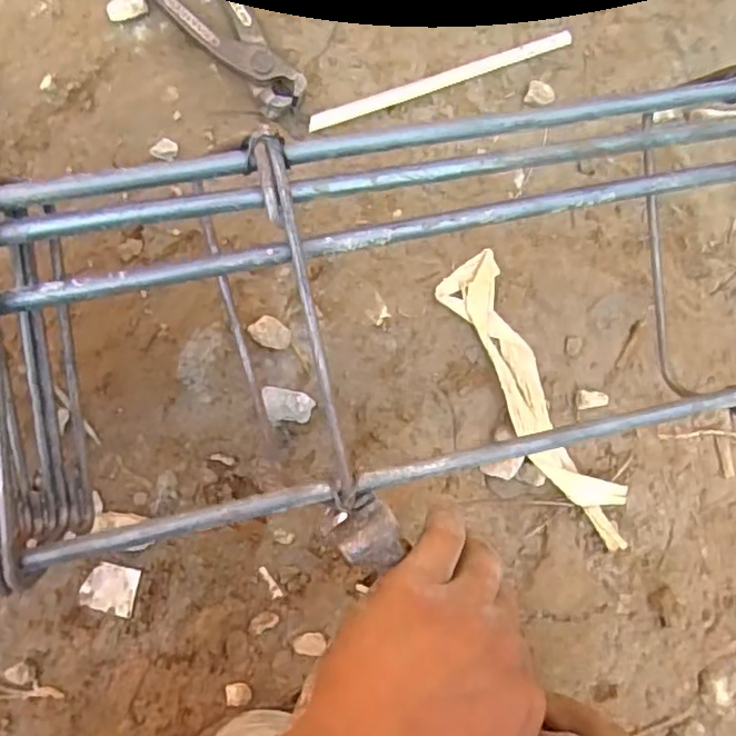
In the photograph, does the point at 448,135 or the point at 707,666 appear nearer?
the point at 448,135

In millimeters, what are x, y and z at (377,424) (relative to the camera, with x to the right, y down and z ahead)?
(6, 34, 401)

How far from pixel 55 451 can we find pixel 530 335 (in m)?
0.276

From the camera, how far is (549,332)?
417 mm

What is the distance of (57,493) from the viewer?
0.292 metres

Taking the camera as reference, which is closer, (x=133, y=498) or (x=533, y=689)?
(x=533, y=689)

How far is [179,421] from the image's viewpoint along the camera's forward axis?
0.381 meters

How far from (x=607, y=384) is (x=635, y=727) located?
0.744 ft

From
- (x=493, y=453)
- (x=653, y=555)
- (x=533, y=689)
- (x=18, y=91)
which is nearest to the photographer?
(x=533, y=689)

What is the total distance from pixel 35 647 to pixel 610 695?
35.2 centimetres

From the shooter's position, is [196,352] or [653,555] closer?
[196,352]

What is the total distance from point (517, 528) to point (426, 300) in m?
0.153

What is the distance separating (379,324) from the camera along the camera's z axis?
39.9 cm

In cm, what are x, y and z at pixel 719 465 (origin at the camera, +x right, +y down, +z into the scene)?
(23.1, 6.4, 43.5)

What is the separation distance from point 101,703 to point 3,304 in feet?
0.857

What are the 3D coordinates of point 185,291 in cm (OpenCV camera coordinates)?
(-10.4, -4.3, 37.5)

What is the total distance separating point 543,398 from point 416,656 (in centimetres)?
22.3

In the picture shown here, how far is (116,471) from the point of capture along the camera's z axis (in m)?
0.378

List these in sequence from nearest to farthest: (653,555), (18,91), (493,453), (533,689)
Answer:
(533,689)
(493,453)
(18,91)
(653,555)

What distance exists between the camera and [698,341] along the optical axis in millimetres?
436

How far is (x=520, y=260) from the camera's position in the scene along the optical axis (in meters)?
0.414

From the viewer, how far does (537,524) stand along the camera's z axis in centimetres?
41.5

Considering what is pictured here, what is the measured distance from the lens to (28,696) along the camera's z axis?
1.208 feet
